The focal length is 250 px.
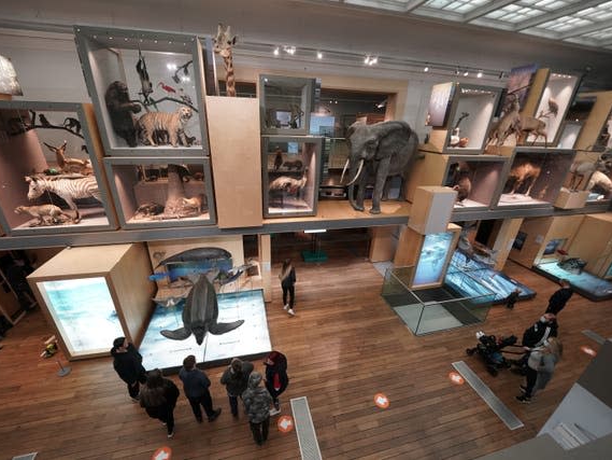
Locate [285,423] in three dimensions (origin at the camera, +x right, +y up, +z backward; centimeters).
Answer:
(-30, -286, -362)

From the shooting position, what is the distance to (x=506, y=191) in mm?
7503

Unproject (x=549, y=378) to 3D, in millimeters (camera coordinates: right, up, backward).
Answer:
(3661, -2238, -3726)

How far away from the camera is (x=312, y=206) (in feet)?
18.1

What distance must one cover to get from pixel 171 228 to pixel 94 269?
130 centimetres

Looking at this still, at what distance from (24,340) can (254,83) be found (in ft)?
24.1

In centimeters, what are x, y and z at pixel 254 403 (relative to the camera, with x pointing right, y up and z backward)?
(-63, -211, -299)

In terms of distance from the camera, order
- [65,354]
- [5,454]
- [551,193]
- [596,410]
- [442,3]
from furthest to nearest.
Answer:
[551,193]
[442,3]
[65,354]
[5,454]
[596,410]

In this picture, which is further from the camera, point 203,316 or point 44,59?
point 44,59

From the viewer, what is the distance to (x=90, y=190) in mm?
4246

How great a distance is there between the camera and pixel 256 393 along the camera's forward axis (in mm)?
3021

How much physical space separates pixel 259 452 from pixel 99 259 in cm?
393

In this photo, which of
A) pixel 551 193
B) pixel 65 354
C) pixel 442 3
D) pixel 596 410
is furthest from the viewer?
pixel 551 193

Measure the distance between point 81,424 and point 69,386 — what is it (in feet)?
2.80

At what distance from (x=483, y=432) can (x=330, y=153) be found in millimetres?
6870

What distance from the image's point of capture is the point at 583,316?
605cm

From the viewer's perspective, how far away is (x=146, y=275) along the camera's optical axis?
5166 millimetres

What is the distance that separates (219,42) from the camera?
4.22 meters

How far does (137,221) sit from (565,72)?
9714 mm

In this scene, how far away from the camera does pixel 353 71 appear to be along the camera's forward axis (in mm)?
6612

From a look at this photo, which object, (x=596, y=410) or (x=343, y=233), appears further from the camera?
(x=343, y=233)

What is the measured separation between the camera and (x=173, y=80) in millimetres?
4093

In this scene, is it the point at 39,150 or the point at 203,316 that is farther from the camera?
the point at 39,150
